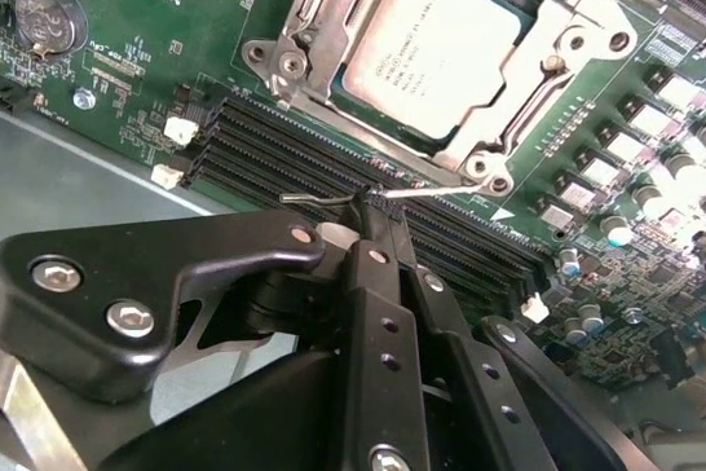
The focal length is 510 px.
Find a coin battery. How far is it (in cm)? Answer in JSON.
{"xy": [45, 20], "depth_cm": 16.5}
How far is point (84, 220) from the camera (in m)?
0.174
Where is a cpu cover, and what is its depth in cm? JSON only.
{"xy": [308, 22], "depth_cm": 15.2}
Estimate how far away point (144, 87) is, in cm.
18.1
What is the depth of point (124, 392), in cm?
7.2
